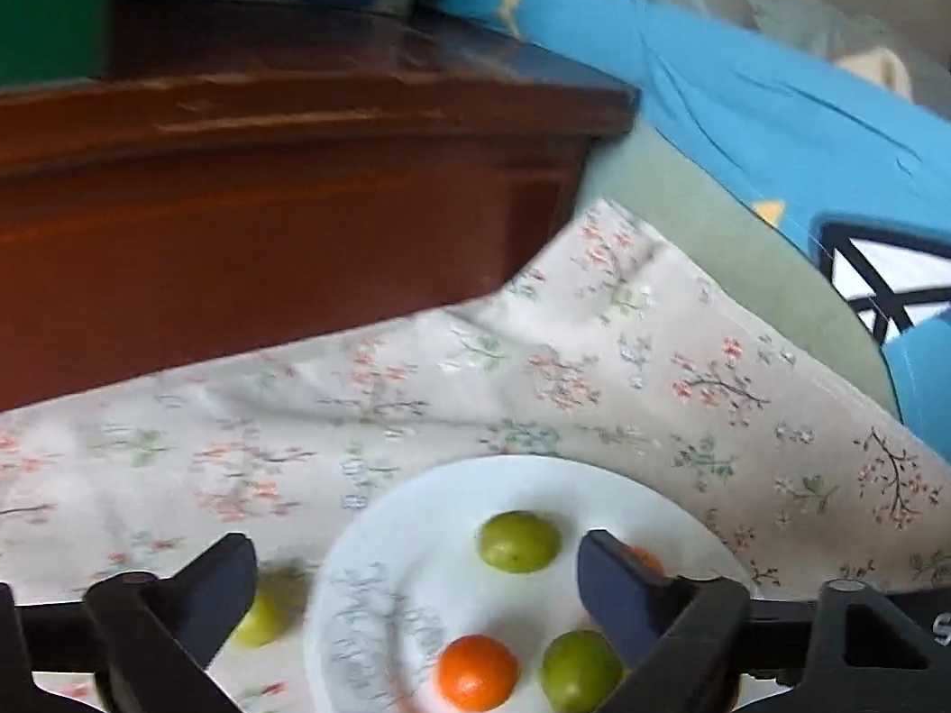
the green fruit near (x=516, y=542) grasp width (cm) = 3.5
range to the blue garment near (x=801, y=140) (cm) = 29.9
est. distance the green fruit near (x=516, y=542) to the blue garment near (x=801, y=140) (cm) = 25.5
